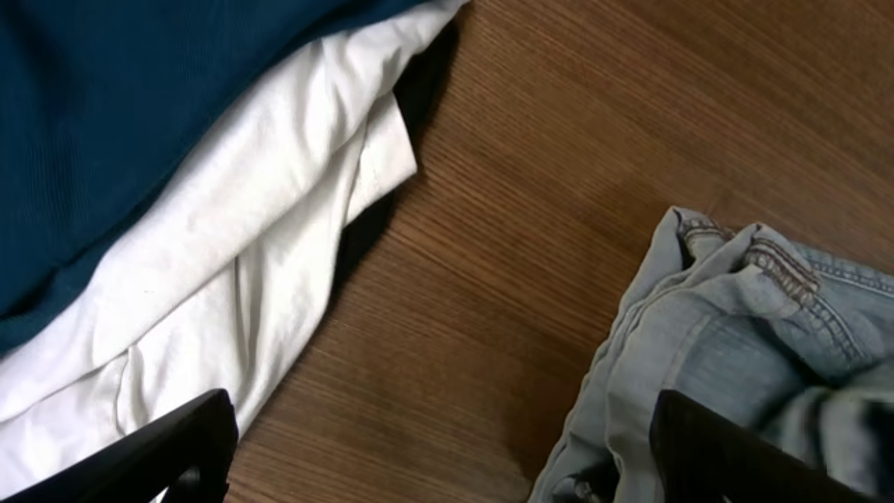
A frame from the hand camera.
Q1. Does the white garment at (252, 266) lie on the left-hand or right-hand side of the gripper?
(a) right
(b) left
A1. b

Q2. Tell me whether the jaws would still fall short of the white garment at (252, 266) once pushed 5 cm along their axis.
(a) No
(b) Yes
A2. b

